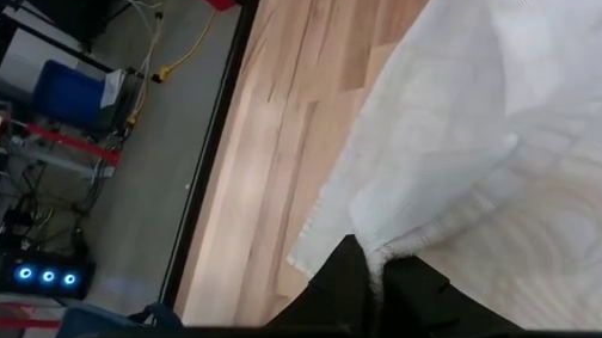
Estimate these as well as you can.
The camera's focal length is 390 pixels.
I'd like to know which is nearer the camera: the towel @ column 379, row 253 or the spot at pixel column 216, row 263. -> The towel @ column 379, row 253
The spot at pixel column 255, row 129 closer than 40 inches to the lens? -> Yes
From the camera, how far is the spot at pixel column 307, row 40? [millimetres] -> 573 millimetres
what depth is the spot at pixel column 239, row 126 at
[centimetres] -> 60.9 centimetres
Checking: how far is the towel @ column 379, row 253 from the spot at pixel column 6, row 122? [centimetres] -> 335.1 centimetres
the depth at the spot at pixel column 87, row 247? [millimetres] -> 2958 millimetres
